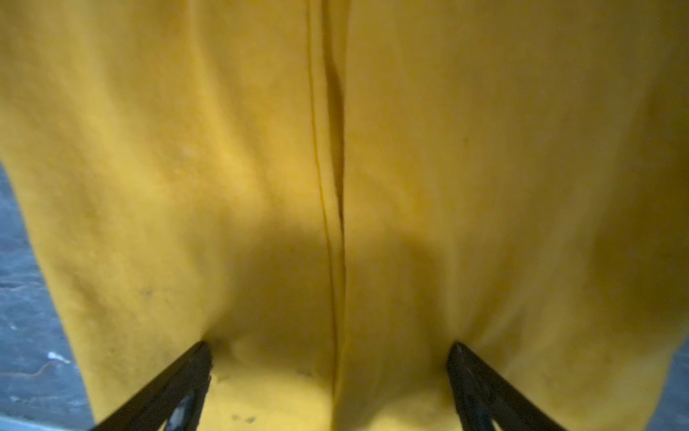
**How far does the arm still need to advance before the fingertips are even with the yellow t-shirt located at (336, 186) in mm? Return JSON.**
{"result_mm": 12}

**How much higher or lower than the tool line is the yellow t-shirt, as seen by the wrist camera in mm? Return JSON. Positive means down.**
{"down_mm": -61}

